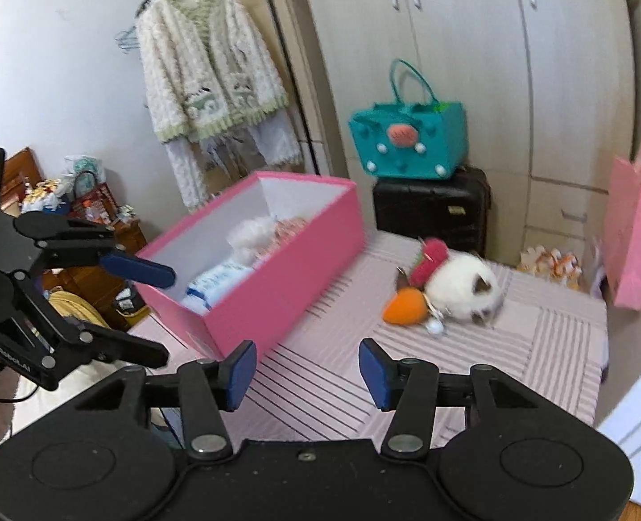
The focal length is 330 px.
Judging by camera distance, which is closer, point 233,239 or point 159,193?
point 233,239

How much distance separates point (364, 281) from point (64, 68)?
170.6 cm

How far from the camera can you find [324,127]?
138.3 centimetres

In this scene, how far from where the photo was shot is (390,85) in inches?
38.85

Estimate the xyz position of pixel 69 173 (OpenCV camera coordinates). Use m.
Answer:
(-1.176, -0.427, 1.194)

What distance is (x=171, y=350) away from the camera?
0.41 metres

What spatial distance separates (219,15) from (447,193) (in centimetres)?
109.1

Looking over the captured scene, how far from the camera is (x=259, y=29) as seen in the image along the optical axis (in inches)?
44.87

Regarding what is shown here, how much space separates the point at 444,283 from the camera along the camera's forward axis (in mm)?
343

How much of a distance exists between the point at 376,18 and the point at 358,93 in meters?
0.29

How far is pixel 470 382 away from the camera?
8.2 cm

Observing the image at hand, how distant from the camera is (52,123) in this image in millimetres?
1109

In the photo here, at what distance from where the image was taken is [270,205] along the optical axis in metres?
0.60

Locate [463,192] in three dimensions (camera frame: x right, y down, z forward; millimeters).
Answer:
(409, -197, 876)

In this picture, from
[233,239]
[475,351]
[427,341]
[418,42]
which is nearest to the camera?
[475,351]

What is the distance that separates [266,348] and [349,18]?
1.06 m

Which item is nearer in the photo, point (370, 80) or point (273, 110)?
point (370, 80)

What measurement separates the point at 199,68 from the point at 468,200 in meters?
1.04

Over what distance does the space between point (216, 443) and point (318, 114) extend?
1.46 meters

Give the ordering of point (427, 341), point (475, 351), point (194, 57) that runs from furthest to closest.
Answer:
point (194, 57), point (427, 341), point (475, 351)

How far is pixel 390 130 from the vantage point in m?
0.86

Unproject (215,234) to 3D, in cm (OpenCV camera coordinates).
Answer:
(-17.2, -4.4, 52.5)

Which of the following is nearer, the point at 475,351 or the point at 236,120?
the point at 475,351
